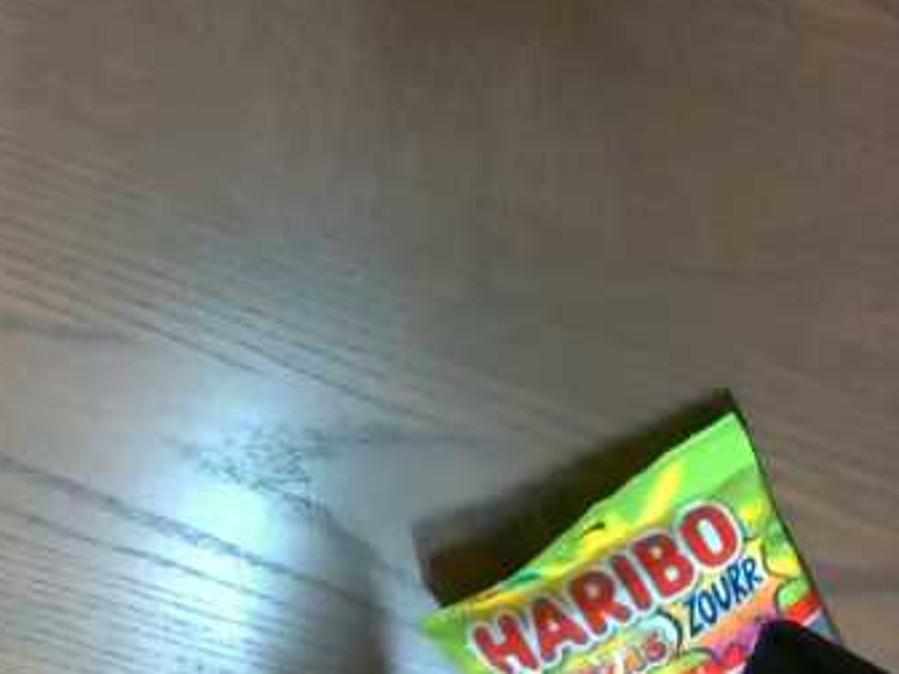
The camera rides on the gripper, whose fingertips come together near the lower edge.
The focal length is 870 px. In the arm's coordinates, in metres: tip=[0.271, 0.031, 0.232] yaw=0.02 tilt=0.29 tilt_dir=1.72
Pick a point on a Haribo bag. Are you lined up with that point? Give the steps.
Haribo bag: pixel (603, 645)
Going straight down, the gripper lands at: (354, 340)
Gap right in the picture ≈ 0.095 m
Gap up in the picture ≈ -0.111 m
Picture right, in the arm's axes = (cos(yaw), sin(yaw)) = (cos(0.02), sin(0.02)) = (1.000, 0.020)
Picture up, in the arm's axes = (-sin(yaw), cos(yaw)) = (-0.020, 1.000)
Move = gap right × picture right + gap up × picture up = 0.095 × (1.000, 0.020) + (-0.111) × (-0.020, 1.000) = (0.097, -0.109) m
Target = tip + move = (0.271, 0.031) + (0.097, -0.109) = (0.368, -0.078) m
Length of the move = √(0.097² + (-0.109)²) = 0.146 m
Lined up (within 0.02 m)? 0.146 ≥ 0.02, so no
